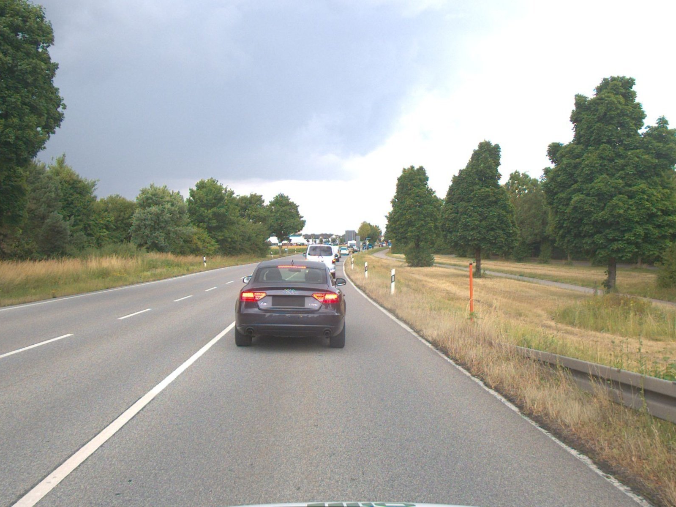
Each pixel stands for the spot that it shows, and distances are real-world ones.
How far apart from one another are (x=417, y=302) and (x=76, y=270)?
2109 cm

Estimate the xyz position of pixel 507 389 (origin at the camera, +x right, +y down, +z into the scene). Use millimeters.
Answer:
(1943, 1485, 7863)

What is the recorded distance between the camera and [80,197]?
173 ft

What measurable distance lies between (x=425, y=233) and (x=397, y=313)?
180 ft

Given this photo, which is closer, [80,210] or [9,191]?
[9,191]

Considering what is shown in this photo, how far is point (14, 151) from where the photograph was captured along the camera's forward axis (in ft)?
67.0

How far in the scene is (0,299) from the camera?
72.2ft

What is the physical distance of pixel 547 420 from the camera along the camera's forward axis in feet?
21.3

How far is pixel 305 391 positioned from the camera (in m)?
7.65

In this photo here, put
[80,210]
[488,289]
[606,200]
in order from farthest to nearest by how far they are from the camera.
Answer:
[80,210]
[488,289]
[606,200]

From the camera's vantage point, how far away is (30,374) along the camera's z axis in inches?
340

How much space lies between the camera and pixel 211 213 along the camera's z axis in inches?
3108

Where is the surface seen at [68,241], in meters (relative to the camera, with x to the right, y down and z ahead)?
(-17.34, -0.76, 43.59)

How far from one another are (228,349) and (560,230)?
26993 mm

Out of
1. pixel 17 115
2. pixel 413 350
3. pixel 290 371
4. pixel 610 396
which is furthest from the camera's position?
pixel 17 115

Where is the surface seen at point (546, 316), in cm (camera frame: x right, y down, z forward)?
(790, 226, 2597)

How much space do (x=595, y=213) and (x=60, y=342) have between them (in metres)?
26.6

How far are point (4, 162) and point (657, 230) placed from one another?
90.3 ft

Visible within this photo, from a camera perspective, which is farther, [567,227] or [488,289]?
[488,289]

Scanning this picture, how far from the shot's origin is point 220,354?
33.8 feet

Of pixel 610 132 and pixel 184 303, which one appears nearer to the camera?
pixel 184 303

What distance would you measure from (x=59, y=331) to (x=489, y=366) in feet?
27.8

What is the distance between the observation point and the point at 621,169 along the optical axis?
32658 mm
